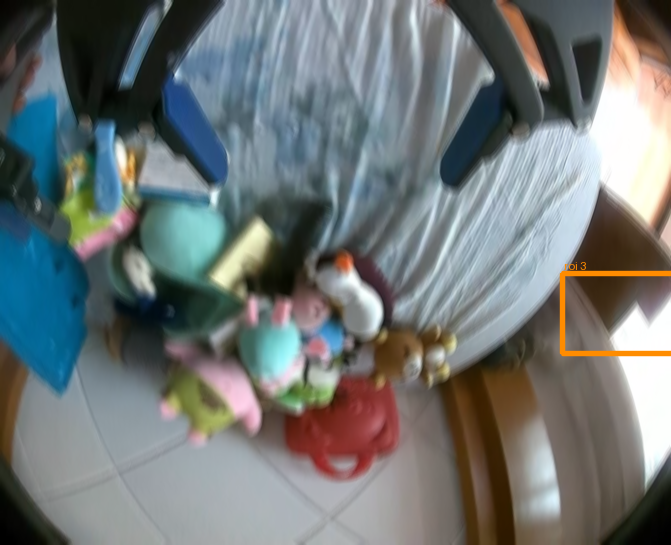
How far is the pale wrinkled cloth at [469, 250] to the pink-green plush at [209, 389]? 50.2 cm
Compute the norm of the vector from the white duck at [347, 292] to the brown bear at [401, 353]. 25.5 cm
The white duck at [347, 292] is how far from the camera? 31.3 cm
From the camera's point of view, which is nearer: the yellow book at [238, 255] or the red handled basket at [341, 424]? the yellow book
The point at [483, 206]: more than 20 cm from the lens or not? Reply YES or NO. YES
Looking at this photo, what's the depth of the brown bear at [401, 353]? 48.4 cm
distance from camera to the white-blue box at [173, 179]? 27.1 cm
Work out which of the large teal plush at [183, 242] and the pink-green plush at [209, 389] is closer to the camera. the large teal plush
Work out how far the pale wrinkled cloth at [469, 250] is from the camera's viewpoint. 40.6 cm
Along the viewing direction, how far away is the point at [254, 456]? 52.5 cm
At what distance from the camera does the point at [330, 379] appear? 51.8 cm
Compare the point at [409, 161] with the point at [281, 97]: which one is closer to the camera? the point at [281, 97]
